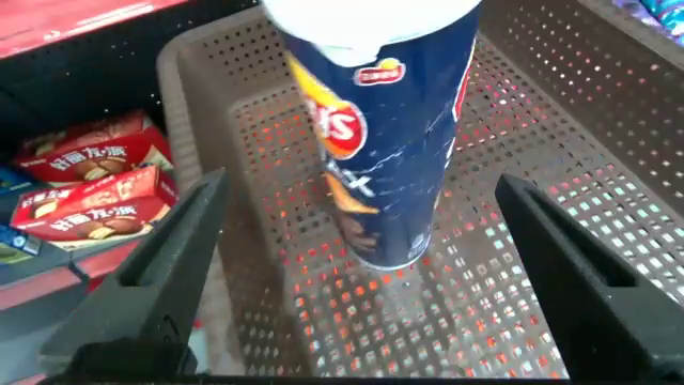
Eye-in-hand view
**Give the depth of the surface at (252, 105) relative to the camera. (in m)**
0.392

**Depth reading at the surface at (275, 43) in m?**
0.364

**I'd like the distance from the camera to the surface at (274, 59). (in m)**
0.373

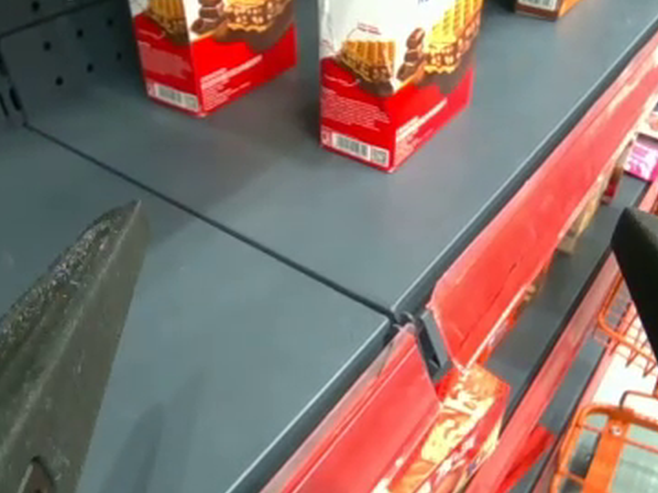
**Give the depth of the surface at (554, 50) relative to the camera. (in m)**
0.442

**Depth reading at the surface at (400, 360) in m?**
0.247

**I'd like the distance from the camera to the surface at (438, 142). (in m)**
0.355

